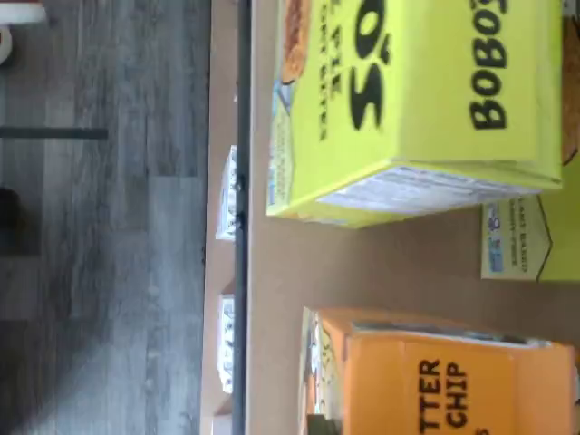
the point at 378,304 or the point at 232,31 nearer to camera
It's the point at 378,304.
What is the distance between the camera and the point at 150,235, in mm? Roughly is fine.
I'd estimate 960 millimeters.
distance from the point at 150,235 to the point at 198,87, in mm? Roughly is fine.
My estimate is 282 millimeters.
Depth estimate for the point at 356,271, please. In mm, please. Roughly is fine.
279 millimeters from the camera.
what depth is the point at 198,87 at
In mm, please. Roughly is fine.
Around 998 millimeters.
